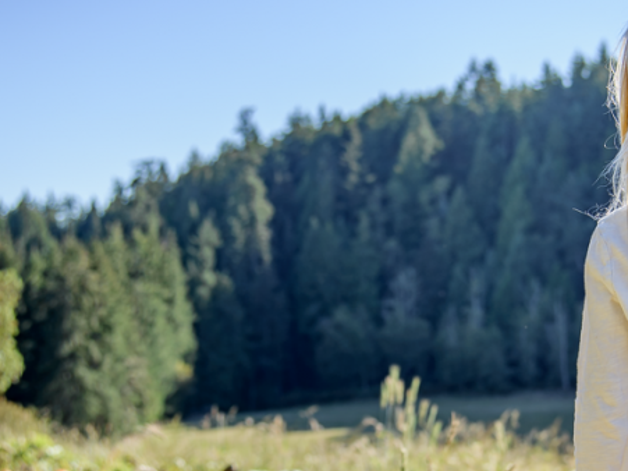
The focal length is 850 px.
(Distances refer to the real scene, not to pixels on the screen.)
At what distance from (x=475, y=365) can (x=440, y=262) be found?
9590 mm

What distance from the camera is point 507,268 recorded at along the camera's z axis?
1748 inches

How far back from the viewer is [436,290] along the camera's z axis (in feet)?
162

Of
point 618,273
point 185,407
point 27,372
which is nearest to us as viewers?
point 618,273

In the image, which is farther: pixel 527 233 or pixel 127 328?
pixel 527 233

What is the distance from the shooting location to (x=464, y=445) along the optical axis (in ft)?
15.6

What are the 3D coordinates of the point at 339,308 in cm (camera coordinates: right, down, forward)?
(144, 409, 4746)

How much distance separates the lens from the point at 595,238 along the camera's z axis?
1.28 meters

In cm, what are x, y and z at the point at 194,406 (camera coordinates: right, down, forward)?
(-594, 859, 4314)

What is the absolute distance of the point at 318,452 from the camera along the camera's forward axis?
20.7 feet

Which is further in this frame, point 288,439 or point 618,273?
point 288,439

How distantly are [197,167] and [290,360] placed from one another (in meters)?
20.8

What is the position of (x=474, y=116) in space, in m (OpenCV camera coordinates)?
(11.52, -8.47, 61.24)

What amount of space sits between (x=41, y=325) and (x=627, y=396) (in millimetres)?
33475

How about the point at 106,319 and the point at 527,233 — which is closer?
the point at 106,319

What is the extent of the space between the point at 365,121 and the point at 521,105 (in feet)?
38.7

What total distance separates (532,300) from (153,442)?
3709cm

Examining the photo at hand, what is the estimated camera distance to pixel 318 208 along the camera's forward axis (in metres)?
55.5

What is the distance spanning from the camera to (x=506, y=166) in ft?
181

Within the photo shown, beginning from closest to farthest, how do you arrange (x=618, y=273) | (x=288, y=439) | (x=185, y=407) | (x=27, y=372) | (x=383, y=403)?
1. (x=618, y=273)
2. (x=383, y=403)
3. (x=288, y=439)
4. (x=27, y=372)
5. (x=185, y=407)

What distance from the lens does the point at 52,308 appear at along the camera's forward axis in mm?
32548

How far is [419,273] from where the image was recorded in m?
50.3

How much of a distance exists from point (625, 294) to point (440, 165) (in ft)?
196
